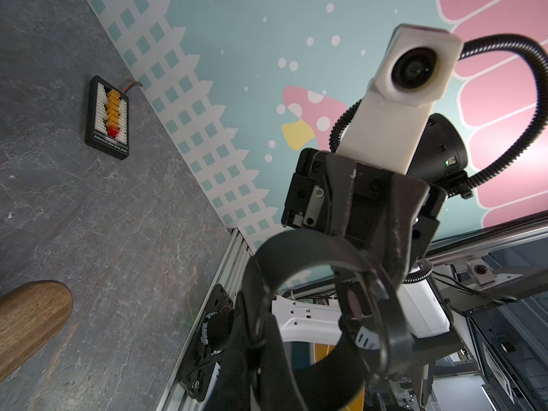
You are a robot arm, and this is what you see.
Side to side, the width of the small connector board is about 70 mm.
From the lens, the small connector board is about 405 mm away.
